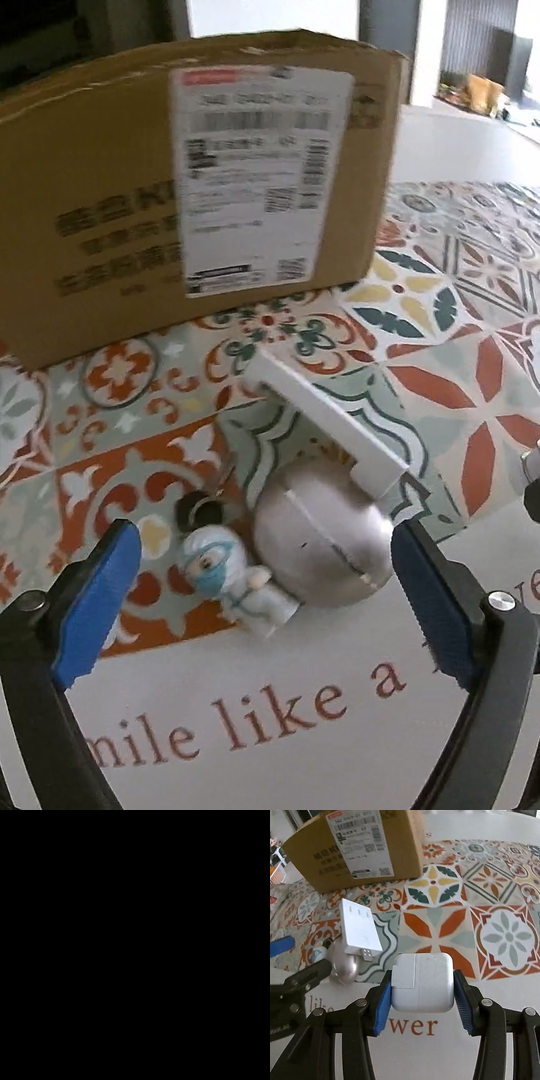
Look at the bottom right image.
[request] To pick up the white charger block at pixel column 422, row 984, how wide is it across (centimeters)? Roughly is fine. Digits only.
[reply] 4
[request] The tablecloth at pixel column 507, row 937 and the white charger block at pixel column 422, row 984: which of them is farther from the lens?
[reply] tablecloth
[request] In three-dimensional space, how far apart are the white charger block at pixel column 422, row 984 and the tablecloth at pixel column 507, row 937 (centimeters)? Roughly is fine. Digits only.
[reply] 13
